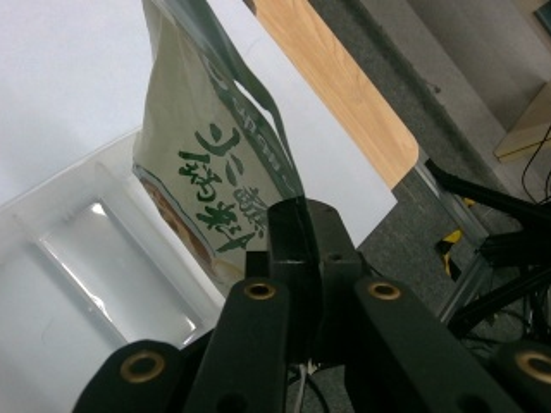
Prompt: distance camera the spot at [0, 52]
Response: 25.9 cm

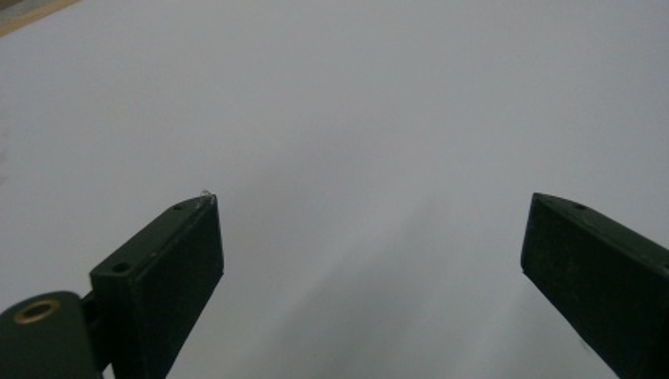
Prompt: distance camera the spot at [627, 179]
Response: 15.6 cm

